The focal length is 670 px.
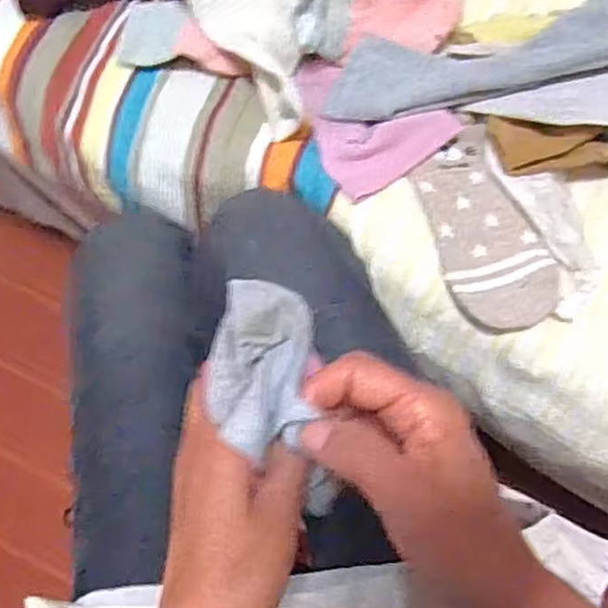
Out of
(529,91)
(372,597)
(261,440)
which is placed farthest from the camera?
(529,91)

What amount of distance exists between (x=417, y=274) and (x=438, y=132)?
0.099 m

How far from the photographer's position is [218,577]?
0.275 metres

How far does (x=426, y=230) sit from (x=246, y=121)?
151 millimetres

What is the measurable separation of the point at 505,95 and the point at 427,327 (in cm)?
16.8

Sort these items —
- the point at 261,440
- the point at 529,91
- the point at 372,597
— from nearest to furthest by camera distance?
the point at 261,440 < the point at 372,597 < the point at 529,91

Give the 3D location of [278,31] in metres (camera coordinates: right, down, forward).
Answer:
(-0.020, -0.195, 0.486)

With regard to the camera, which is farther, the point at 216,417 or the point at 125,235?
the point at 125,235

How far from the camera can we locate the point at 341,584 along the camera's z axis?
41.0 centimetres

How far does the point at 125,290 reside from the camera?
47.3cm

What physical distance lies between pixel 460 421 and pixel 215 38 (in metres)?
0.328

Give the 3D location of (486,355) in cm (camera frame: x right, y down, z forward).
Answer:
(12.6, 3.7, 48.1)

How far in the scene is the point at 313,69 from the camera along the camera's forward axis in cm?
50.6

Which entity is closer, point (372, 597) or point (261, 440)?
point (261, 440)

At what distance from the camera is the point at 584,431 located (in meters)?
0.485

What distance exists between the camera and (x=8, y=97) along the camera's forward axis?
49.2cm

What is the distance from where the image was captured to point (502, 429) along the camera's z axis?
1.741 ft

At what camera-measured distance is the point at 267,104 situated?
0.478m

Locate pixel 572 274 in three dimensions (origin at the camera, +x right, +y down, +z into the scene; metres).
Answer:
(0.183, -0.020, 0.476)

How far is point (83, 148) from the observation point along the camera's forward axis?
0.492 m

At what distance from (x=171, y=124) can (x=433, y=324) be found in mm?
240

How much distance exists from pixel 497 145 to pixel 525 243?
0.071 m
